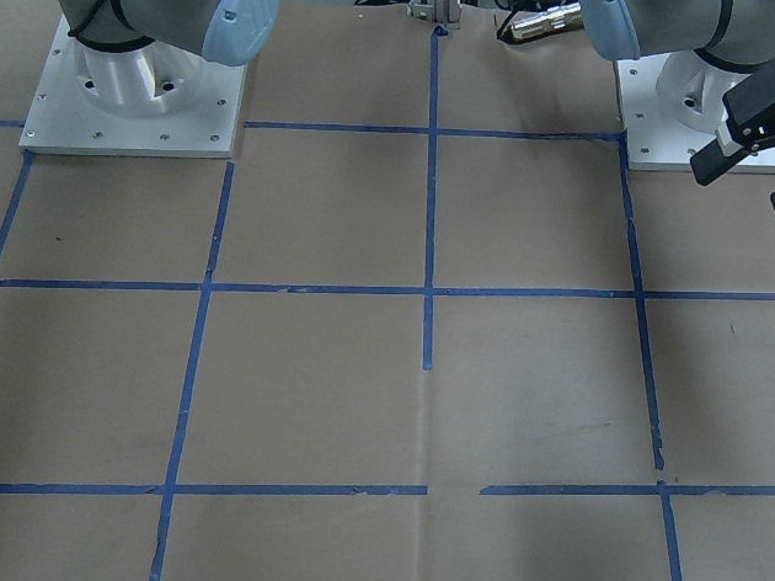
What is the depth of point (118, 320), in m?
0.934
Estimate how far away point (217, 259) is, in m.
0.981
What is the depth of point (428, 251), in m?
0.993
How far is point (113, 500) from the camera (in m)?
0.832
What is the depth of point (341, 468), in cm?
86.3
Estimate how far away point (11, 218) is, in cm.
99.0
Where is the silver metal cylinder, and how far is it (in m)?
(557, 19), 1.180 m
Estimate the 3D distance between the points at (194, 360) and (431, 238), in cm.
29.8
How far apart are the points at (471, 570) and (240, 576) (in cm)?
21.7
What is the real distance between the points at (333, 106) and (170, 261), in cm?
29.6
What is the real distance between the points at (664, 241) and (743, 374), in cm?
19.3
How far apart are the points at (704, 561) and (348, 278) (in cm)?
48.9
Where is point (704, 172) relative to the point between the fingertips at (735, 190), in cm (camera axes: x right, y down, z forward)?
-3.1, -0.3, -4.0
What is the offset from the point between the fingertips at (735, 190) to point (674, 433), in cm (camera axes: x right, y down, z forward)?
2.5, 19.2, 31.3
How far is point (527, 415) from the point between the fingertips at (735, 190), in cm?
38.2
